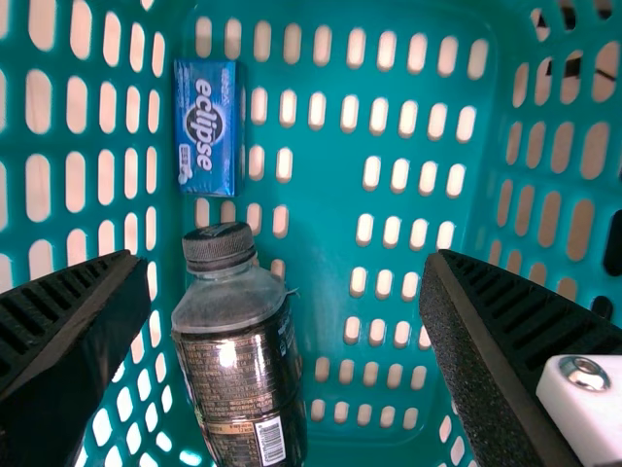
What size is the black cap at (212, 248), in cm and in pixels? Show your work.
Real span: about 3.8 cm
Edges: (185, 255), (253, 238)
Span in pixels = sqrt((253 - 185)^2 + (255 - 238)^2) = 70 px
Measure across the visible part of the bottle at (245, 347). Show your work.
Real span: about 6.7 cm
Edges: (179, 360), (294, 339)
Span in pixels = sqrt((294 - 179)^2 + (360 - 339)^2) = 117 px
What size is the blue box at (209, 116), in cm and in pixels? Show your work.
Real span: about 7.4 cm
Edges: (209, 61), (209, 194)
Span in pixels = 194 - 61 = 133 px
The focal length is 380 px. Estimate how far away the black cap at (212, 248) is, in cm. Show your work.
Distance = focal length * real span / span in pixels = 380 * 3.8 / 70 = 20.6 cm
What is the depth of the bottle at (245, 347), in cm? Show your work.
Distance = focal length * real span / span in pixels = 380 * 6.7 / 117 = 21.8 cm
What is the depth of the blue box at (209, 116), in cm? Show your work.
Distance = focal length * real span / span in pixels = 380 * 7.4 / 133 = 21.1 cm
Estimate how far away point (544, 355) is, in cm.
7.3
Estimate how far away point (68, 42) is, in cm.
14.8
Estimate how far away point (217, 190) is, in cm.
22.6
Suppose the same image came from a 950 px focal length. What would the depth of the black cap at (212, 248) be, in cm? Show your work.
Distance = focal length * real span / span in pixels = 950 * 3.8 / 70 = 51.6 cm
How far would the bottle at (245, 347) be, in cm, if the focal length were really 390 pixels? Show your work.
Distance = focal length * real span / span in pixels = 390 * 6.7 / 117 = 22.3 cm
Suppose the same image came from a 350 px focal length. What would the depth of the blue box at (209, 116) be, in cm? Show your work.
Distance = focal length * real span / span in pixels = 350 * 7.4 / 133 = 19.5 cm
